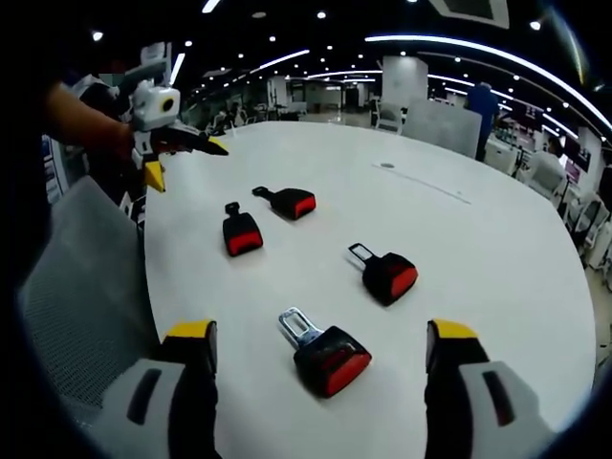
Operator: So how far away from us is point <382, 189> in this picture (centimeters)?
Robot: 40.5 cm
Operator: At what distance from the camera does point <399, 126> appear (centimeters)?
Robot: 240.6 cm
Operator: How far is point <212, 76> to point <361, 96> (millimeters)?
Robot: 4724 mm
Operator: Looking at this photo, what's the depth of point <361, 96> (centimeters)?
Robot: 489.8 cm
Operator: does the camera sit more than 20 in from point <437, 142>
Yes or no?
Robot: yes
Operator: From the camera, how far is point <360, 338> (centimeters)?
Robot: 16.6 cm
